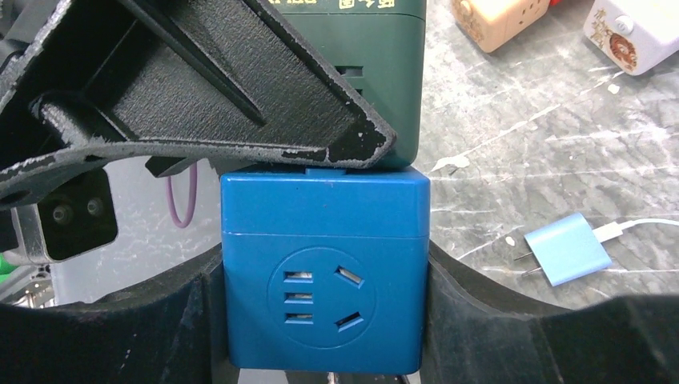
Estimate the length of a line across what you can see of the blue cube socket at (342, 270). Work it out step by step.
True size ≈ 5.6 cm
Edges: (225, 270), (426, 271)
Size in the image = √((426 − 225)² + (271 − 270)²) = 201 px
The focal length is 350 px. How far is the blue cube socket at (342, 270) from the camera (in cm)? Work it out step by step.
Depth = focal length × true size / size in the image = 350 × 5.6 / 201 = 9.8 cm
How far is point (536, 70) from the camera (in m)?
0.29
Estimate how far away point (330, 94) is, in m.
0.09
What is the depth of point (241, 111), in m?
0.09
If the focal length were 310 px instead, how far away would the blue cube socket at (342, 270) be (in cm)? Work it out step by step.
Depth = focal length × true size / size in the image = 310 × 5.6 / 201 = 8.6 cm
